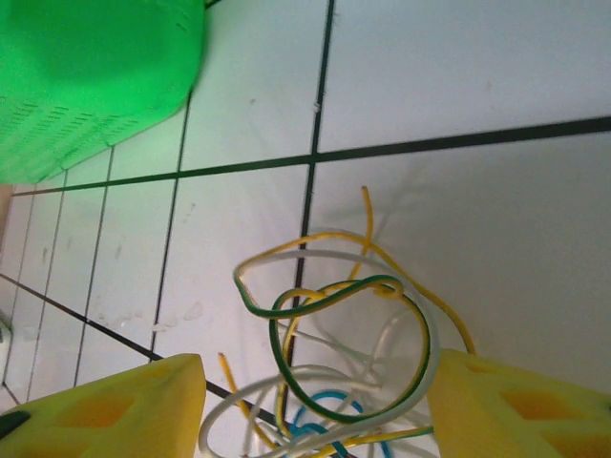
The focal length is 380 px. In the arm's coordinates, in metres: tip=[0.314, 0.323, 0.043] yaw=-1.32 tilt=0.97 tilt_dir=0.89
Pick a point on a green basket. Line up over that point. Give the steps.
Green basket: at (96, 71)
Where the gripper would land: (380, 363)
Offset right in the picture ≈ -0.095 m
Offset up in the picture ≈ 0.120 m
Picture right, in the arm's axes = (cos(yaw), sin(yaw)) = (cos(-1.32), sin(-1.32)) = (0.248, -0.969)
Picture up, in the arm's axes = (-sin(yaw), cos(yaw)) = (0.969, 0.248)
Move = offset right · picture right + offset up · picture up = -0.095 · (0.248, -0.969) + 0.120 · (0.969, 0.248) = (0.093, 0.122) m
Goal = tip + move = (0.314, 0.323) + (0.093, 0.122) = (0.407, 0.445) m
Distance to move = √(0.093² + 0.122²) = 0.153 m
Lined up before moving (within 0.02 m)? 0.153 ≥ 0.02, so no
